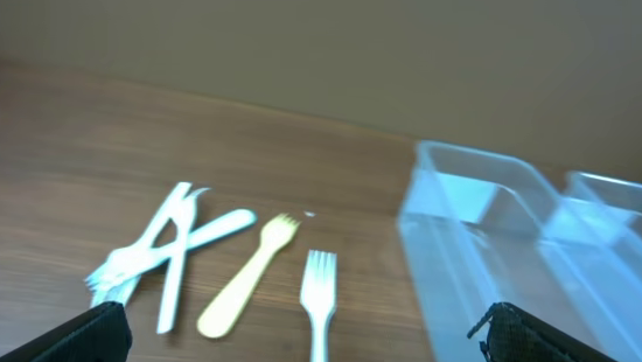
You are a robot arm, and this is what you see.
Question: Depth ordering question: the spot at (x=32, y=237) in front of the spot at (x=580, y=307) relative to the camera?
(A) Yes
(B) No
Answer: A

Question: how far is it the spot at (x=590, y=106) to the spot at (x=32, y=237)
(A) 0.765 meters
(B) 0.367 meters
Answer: A

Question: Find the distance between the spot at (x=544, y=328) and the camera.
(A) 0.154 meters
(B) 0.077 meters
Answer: B

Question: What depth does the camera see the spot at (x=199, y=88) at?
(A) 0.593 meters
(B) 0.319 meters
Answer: A

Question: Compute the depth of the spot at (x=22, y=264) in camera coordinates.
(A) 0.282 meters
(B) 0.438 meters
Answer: A

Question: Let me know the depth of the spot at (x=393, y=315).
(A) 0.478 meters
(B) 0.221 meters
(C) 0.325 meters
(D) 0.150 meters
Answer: C

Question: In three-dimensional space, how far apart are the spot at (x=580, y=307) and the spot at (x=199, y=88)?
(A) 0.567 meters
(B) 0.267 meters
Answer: A

